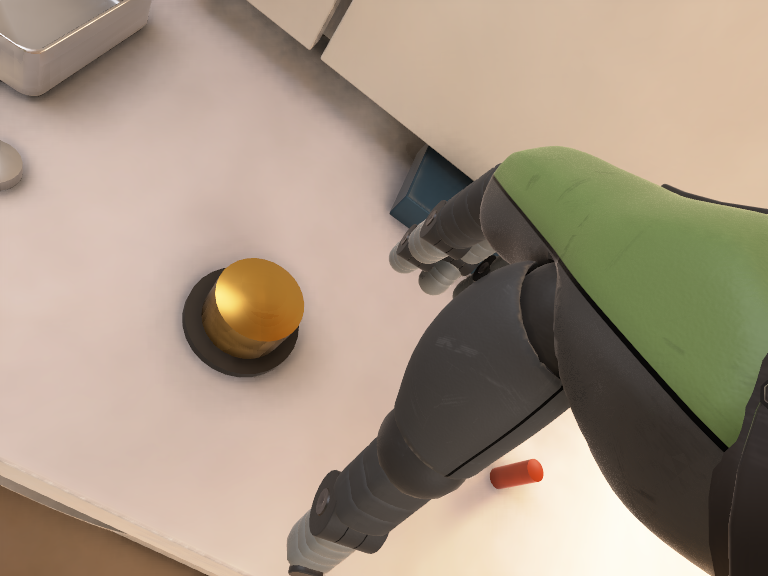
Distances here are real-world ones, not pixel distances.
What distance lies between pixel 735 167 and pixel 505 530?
33.4 centimetres

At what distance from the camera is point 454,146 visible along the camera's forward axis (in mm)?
461

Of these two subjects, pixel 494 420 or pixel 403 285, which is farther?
pixel 403 285

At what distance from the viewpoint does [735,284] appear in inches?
2.31

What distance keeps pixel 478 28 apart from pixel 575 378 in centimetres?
37.4

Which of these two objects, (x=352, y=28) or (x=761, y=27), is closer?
(x=761, y=27)

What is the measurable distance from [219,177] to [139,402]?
0.576ft

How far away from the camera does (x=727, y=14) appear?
32.9 cm

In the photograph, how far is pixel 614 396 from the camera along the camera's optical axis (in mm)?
66

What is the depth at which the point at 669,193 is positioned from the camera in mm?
88

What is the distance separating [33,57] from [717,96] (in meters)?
0.45

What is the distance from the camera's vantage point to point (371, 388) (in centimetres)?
37.0

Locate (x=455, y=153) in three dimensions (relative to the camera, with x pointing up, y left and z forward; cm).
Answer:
(12.4, -6.6, 46.6)

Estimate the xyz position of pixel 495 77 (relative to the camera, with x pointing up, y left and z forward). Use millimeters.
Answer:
(168, -89, 404)

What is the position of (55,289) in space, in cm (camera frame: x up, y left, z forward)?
(-0.1, 18.6, 28.7)

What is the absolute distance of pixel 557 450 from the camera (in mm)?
444

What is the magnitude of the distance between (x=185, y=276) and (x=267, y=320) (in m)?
0.07

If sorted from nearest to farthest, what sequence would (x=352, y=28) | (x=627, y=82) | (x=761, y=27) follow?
(x=761, y=27) → (x=627, y=82) → (x=352, y=28)

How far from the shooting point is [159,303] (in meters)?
0.32

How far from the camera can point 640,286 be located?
2.65 inches

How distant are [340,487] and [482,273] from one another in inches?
4.50

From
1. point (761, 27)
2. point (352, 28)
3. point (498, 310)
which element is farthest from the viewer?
point (352, 28)

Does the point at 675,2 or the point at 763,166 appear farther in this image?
the point at 763,166
